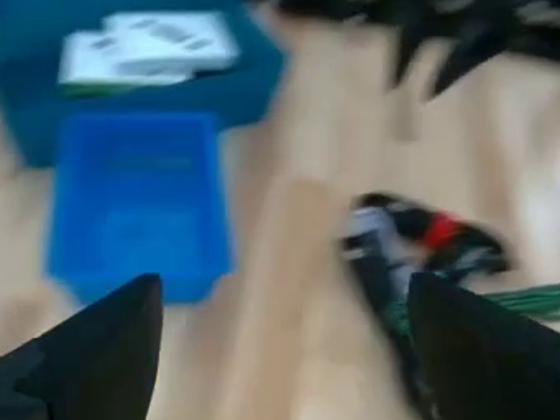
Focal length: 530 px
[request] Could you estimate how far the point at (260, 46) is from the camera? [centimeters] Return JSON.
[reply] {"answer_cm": 51.5}
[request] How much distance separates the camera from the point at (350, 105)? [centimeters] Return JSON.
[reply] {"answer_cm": 56.6}
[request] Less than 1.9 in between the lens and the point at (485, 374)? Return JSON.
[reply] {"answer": false}
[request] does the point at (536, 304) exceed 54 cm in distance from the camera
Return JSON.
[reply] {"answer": false}
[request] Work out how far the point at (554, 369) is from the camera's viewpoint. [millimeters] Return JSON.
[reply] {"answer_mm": 68}
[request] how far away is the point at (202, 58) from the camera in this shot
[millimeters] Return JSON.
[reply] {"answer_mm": 518}
